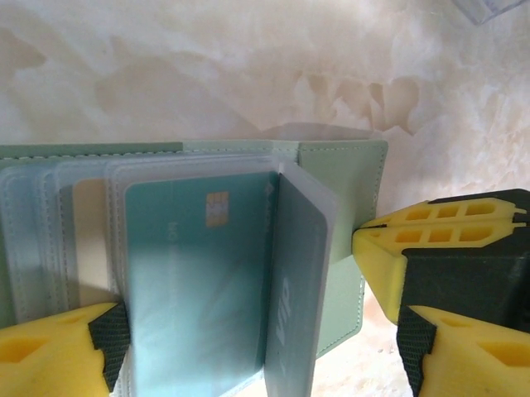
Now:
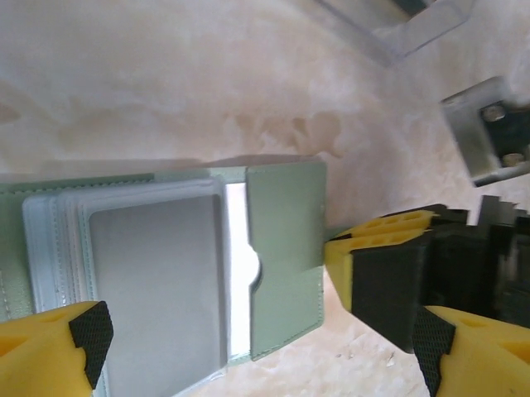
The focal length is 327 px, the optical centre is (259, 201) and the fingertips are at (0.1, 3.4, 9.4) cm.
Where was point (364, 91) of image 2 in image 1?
[449, 54]
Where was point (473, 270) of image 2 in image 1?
out of view
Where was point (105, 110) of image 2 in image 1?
[154, 58]
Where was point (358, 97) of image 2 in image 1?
[442, 61]
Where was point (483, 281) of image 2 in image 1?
out of view
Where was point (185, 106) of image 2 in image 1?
[251, 58]
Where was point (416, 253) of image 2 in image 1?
[511, 265]
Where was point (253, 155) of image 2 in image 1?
[323, 127]
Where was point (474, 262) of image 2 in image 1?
out of view
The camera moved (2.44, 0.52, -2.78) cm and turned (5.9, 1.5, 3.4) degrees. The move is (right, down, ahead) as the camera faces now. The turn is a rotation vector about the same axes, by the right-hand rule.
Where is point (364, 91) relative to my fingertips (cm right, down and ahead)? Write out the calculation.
In image 1: (449, 54)
Lens distortion: small
With the camera's turn undone = (449, 54) rotated by (-5.9, -1.5, -3.4) degrees = (423, 85)
Parallax in x = 423 − 364 = 59 px
Pixels from centre = 423 − 259 = 164 px
Depth = (focal length × move right − pixels from centre × move ahead) / parallax = (327 × 2.44 − 164 × (-2.78)) / 59 = (797.88 − (-455.92)) / 59 = 1253.8 / 59 = 21.3 cm
Right of the camera = (x − centre x) × depth / focal length = (364 − 259) × 21.3 / 327 = 6.8 cm
Down from the camera = (y − centre y) × depth / focal length = (91 − 201) × 21.3 / 327 = -7.2 cm
From the fingertips = (right, down, depth) − fingertips = (6.8, -7.2, 21.3) − (0.1, 3.4, 9.4) = (6.7, -10.6, 11.9) cm
Would the fingertips close on that exact spot? no
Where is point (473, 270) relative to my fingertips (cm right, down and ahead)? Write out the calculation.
In image 1: out of view, so can't triangulate
Depth ≈ 13.6 cm
Right of the camera = (x − centre x) × depth / focal length = (473 − 259) × 13.6 / 327 = 8.9 cm
Down from the camera = (y − centre y) × depth / focal length = (270 − 201) × 13.6 / 327 = 2.9 cm
From the fingertips = (right, down, depth) − fingertips = (8.9, 2.9, 13.6) − (0.1, 3.4, 9.4) = (8.8, -0.5, 4.2) cm
Would the fingertips close on that exact spot? no
